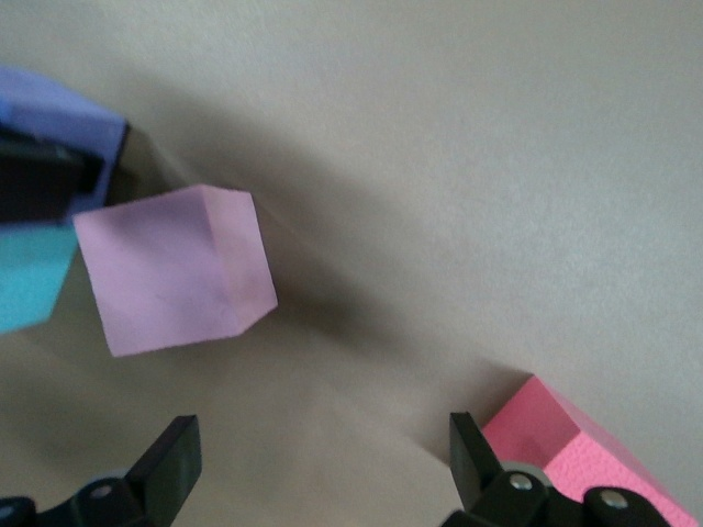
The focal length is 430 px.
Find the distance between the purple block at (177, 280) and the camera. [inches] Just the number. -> 6.5
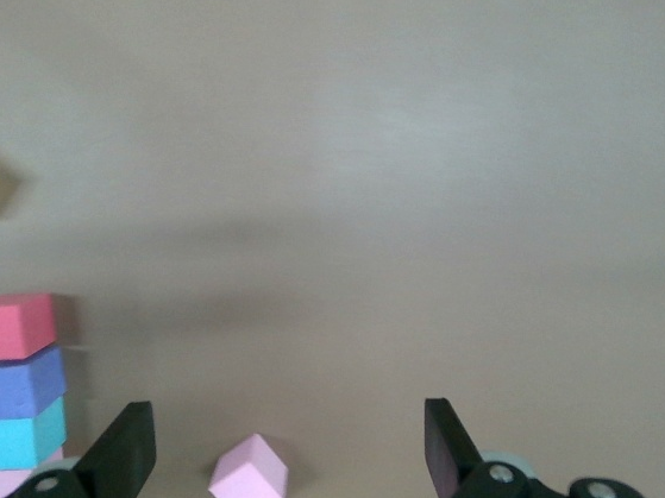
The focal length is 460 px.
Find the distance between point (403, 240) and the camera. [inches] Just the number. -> 21.1
